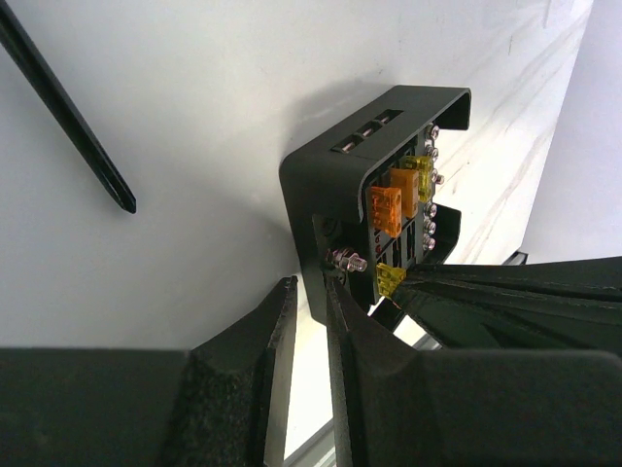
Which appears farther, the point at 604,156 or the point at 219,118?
the point at 604,156

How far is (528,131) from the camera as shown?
0.422 meters

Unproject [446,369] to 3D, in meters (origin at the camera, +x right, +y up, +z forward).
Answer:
(0.012, -0.012, 0.033)

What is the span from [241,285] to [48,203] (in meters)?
0.065

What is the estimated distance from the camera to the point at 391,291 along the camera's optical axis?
152 mm

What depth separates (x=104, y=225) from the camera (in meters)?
0.088

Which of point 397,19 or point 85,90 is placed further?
point 397,19

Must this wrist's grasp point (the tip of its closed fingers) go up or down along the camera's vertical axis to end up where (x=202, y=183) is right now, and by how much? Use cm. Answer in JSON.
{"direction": "up", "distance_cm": 3.2}

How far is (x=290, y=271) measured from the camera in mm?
150

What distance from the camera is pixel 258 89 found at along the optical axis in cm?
11.2

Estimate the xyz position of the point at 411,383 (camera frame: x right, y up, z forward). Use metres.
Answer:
(0.009, -0.013, 0.033)

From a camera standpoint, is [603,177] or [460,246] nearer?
[460,246]

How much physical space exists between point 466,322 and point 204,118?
10.4 centimetres

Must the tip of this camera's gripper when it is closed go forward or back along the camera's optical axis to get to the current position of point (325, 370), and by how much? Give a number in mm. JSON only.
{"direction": "forward", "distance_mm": 49}

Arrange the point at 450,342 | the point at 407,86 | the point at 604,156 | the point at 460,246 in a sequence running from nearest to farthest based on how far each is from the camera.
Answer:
the point at 450,342
the point at 407,86
the point at 460,246
the point at 604,156

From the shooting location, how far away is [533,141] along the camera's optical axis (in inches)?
17.90

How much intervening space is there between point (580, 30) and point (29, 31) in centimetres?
63.7

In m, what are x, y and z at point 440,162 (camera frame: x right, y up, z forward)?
(0.082, 0.046, 0.241)

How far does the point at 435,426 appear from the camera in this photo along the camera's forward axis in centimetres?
3.0

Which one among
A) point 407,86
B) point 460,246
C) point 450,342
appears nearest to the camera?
point 450,342

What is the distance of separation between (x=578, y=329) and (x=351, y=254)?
72 mm

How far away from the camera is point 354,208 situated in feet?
0.372

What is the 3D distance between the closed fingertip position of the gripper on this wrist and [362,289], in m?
0.028

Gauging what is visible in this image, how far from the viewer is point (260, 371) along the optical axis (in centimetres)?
6.2

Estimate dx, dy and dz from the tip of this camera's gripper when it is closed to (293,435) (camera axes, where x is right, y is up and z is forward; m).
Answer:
(-0.003, -0.083, 0.042)

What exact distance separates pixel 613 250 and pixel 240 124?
665 millimetres

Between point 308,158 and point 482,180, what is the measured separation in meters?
0.256
